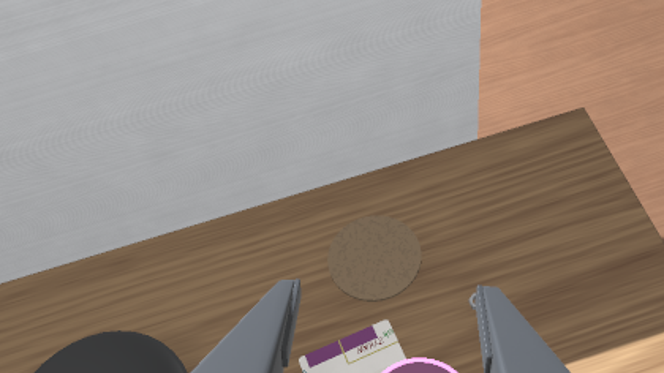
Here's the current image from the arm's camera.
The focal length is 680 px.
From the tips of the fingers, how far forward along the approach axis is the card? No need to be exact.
27 centimeters
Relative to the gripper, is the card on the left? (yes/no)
yes
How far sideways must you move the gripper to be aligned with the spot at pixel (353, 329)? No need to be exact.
left 3 centimeters
